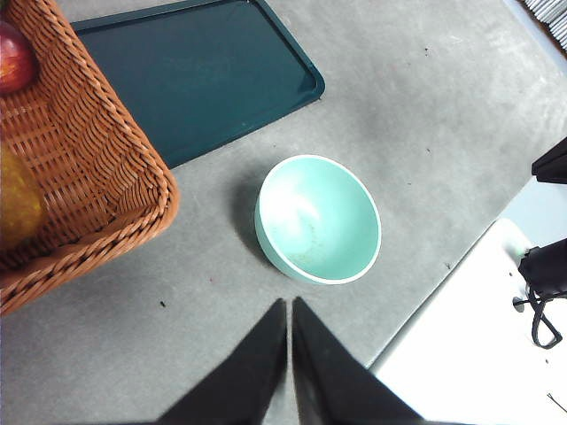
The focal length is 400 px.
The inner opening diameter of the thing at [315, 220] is 4.6 inches.
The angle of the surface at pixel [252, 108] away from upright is 89°.
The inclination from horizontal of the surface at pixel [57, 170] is 1°.
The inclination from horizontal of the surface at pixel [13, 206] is 37°.
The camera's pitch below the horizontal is 56°.
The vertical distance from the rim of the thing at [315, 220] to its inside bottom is 1.8 inches.
